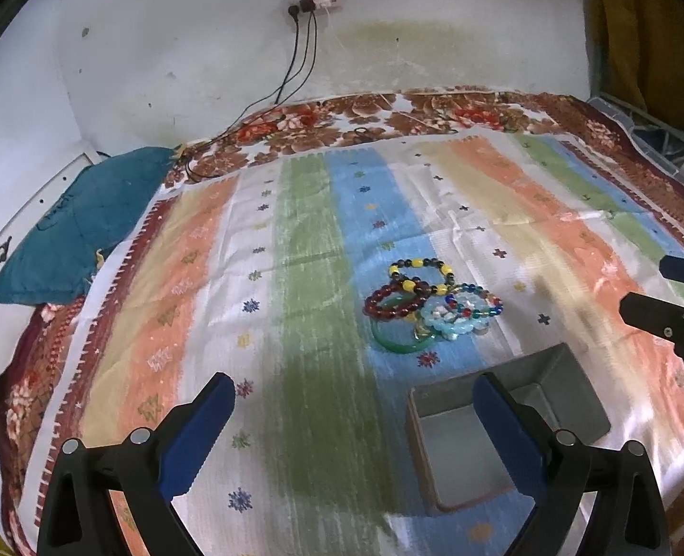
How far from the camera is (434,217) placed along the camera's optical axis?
429 millimetres

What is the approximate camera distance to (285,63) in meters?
0.75

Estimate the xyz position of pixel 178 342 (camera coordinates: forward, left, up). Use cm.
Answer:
(32.8, 21.1, -8.0)

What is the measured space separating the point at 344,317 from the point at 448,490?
211 mm

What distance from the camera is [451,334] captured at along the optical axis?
0.28 meters

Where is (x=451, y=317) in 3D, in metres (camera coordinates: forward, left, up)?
(0.288, -0.113, -0.040)

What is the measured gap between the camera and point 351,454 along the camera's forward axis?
211 mm

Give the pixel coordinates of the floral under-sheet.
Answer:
(421, 113)

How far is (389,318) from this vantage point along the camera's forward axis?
0.32 meters

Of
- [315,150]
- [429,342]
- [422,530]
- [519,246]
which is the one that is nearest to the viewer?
[422,530]

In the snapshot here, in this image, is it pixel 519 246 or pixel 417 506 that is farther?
pixel 519 246

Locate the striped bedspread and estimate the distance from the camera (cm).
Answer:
(301, 265), 40.2 cm

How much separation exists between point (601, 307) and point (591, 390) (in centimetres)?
19.4

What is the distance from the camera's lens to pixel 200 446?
7.4 cm

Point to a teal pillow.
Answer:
[81, 223]

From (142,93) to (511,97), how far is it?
1.33 meters

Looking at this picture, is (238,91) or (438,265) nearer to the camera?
(438,265)

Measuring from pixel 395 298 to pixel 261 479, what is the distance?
0.774ft

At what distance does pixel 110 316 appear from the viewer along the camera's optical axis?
39.6 cm

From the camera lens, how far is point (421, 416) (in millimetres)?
223
